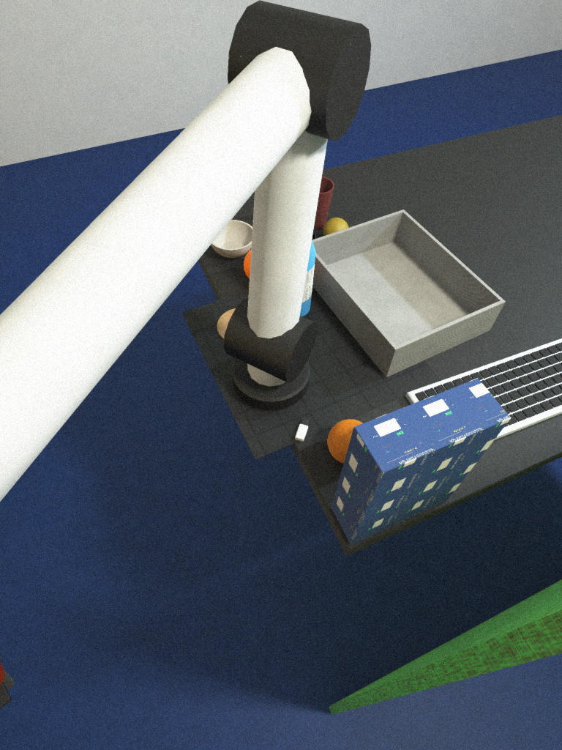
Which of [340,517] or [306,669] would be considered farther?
[306,669]

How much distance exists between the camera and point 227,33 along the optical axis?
288.4cm

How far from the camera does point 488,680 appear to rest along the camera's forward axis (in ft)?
4.569

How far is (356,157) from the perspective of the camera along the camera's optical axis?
3.025 m

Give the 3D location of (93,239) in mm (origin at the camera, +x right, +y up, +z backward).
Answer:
(-136, 98, -353)

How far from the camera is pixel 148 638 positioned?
1438 millimetres

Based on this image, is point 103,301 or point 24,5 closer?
point 103,301

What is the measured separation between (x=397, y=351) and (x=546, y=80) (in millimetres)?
4098

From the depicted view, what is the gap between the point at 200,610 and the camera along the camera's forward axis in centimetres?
148.5

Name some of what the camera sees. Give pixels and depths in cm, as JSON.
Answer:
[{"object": "bin", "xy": [401, 291], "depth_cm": 100.3}, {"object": "bowl", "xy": [233, 239], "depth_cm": 108.4}]

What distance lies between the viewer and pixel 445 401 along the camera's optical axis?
0.558m

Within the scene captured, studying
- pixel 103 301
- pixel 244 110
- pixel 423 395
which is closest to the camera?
pixel 103 301

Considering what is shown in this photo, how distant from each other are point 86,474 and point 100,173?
76.50 inches

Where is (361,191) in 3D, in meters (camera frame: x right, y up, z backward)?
(0.200, 0.458, -1.216)

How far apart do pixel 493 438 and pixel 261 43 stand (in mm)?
493

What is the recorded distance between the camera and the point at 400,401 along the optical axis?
0.846m

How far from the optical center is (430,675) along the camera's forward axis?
513 mm

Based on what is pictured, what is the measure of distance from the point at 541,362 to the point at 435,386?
212mm
